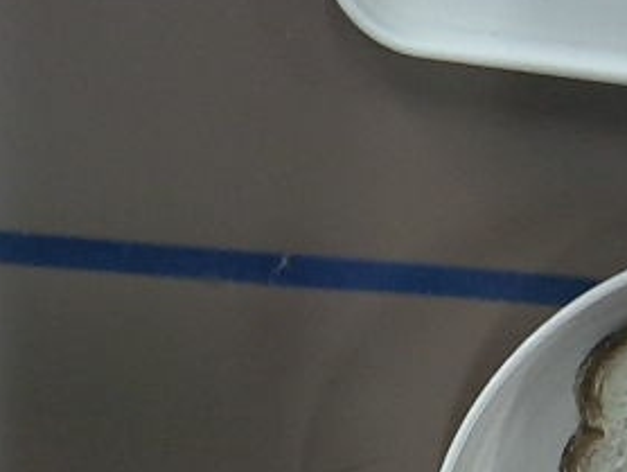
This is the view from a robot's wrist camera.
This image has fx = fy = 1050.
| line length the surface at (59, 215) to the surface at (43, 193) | 8 millimetres |
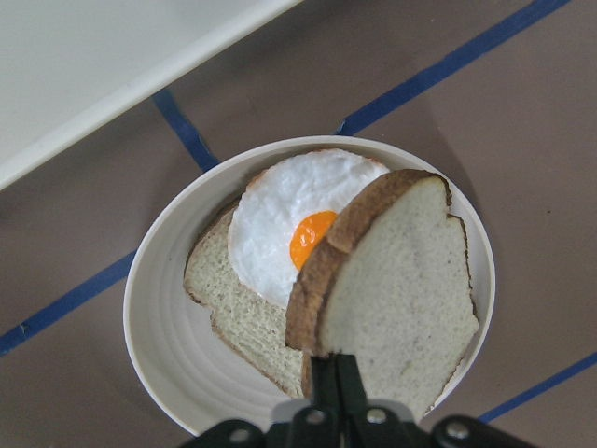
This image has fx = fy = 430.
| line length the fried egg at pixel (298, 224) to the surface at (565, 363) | 228 millimetres |
